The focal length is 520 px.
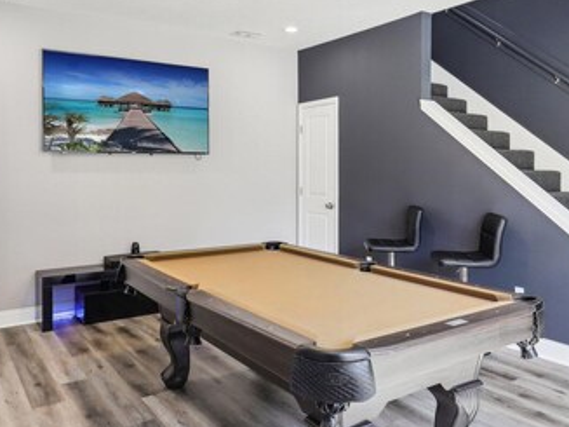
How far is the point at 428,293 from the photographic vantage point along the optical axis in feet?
8.26

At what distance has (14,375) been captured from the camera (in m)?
3.53

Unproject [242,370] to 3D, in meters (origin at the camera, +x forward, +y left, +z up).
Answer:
(3.60, 0.27, -1.03)

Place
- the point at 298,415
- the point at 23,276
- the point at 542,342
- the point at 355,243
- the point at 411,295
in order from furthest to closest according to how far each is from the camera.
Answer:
the point at 355,243 → the point at 23,276 → the point at 542,342 → the point at 298,415 → the point at 411,295

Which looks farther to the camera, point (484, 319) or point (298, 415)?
point (298, 415)

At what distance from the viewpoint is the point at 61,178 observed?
4744mm

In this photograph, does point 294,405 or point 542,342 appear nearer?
point 294,405

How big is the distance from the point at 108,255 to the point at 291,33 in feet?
9.31

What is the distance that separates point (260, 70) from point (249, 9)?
51.8 inches

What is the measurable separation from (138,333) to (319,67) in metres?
3.35

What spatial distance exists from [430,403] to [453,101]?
3135 millimetres

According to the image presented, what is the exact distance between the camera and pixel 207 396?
3.21 meters

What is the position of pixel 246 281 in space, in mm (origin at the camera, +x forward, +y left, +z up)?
(2792, 195, -347)

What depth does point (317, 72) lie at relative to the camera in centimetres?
579

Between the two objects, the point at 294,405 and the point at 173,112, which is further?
the point at 173,112

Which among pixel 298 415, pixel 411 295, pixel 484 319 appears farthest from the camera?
pixel 298 415

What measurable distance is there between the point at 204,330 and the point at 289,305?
395 millimetres

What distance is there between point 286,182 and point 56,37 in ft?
9.16

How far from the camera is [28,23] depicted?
14.8 feet

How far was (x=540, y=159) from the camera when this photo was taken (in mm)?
4738

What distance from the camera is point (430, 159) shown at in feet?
15.1

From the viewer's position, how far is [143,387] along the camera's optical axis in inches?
131

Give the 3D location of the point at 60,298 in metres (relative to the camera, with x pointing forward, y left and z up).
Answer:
(4.72, 1.94, -0.72)
